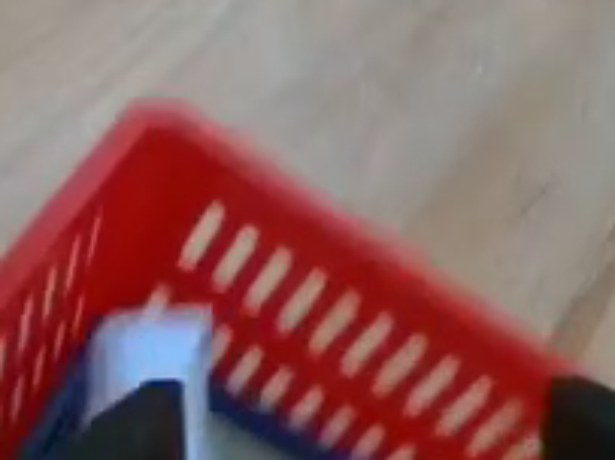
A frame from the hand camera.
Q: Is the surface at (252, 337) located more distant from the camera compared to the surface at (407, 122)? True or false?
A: False
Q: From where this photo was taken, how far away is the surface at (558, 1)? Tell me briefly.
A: Roughly 33.7 cm.
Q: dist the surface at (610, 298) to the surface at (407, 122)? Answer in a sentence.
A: I get 7.4 cm.
